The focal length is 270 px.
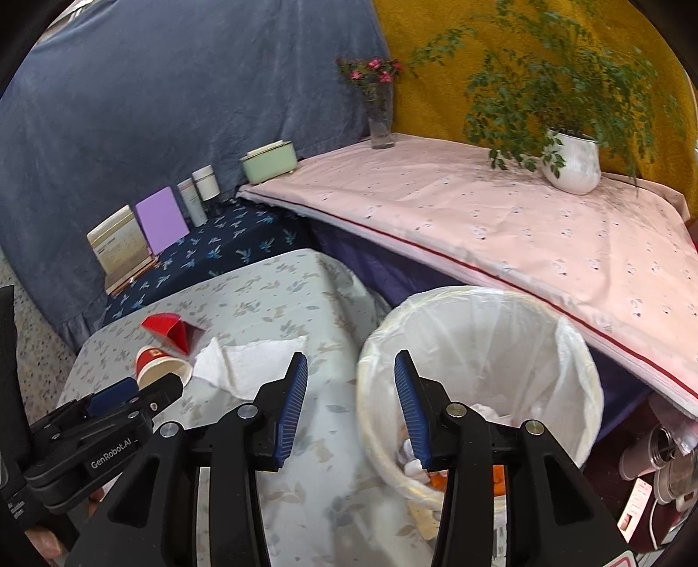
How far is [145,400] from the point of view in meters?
0.115

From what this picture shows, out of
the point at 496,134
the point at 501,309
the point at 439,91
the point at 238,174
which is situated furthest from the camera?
the point at 238,174

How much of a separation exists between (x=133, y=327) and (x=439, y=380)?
57.8cm

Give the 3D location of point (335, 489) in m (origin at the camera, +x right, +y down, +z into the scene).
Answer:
(-0.012, 0.152, 0.171)

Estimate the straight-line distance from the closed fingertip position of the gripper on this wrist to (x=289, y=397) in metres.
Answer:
0.049

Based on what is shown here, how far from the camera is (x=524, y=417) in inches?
11.21

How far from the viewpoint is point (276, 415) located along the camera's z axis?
0.246ft

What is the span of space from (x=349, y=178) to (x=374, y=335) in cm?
53.2

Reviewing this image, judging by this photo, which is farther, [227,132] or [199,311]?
[227,132]

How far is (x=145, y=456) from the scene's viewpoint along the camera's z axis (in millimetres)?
47

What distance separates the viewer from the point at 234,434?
0.063 meters

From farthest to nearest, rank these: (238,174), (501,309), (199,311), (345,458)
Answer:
(238,174)
(199,311)
(501,309)
(345,458)

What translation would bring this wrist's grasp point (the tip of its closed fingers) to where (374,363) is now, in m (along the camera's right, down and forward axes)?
(0.021, 0.031, 0.125)

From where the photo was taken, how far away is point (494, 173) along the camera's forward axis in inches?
21.35

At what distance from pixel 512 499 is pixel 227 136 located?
1.120m

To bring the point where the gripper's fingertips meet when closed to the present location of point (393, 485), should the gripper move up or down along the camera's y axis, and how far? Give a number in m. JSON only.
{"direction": "down", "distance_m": 0.104}

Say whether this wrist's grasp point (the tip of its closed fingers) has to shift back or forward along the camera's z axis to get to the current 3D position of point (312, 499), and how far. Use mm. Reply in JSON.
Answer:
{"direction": "forward", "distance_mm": 38}

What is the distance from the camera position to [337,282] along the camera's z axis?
51.9cm

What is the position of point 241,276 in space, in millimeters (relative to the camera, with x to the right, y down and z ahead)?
(-194, -30, 453)

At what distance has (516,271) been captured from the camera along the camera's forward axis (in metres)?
0.270

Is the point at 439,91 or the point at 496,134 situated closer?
the point at 496,134

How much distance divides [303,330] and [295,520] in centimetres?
21.5

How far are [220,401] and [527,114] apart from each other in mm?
720

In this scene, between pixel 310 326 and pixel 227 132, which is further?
pixel 227 132

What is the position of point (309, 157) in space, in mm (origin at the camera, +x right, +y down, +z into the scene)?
(-179, -581, 1042)

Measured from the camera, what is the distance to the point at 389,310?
2.065ft

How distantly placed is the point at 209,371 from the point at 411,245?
12.52 inches
